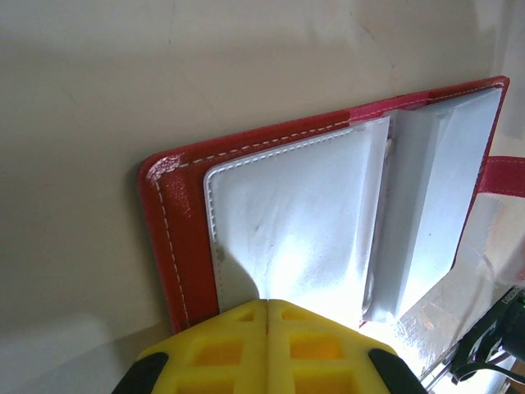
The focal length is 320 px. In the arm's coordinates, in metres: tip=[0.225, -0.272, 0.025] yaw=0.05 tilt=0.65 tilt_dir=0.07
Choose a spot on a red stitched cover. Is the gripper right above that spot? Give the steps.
Red stitched cover: pixel (172, 174)
Going straight down, the gripper lands at: (254, 302)
Error right in the image ~ -0.022 m
Error up in the image ~ 0.049 m
Image right, in the arm's axes = (cos(yaw), sin(yaw)) = (cos(0.05), sin(0.05)) = (0.999, 0.050)
Image up, in the arm's axes = (-sin(yaw), cos(yaw)) = (-0.050, 0.999)
Move = error right * image right + error up * image up = -0.022 * (0.999, 0.050) + 0.049 * (-0.050, 0.999) = (-0.024, 0.048) m
Target = tip + move = (0.225, -0.272) + (-0.024, 0.048) = (0.201, -0.224) m
Distance to move = sqrt((-0.024)**2 + 0.048**2) = 0.054 m
Lined up (within 0.02 m)? 0.054 >= 0.02, so no
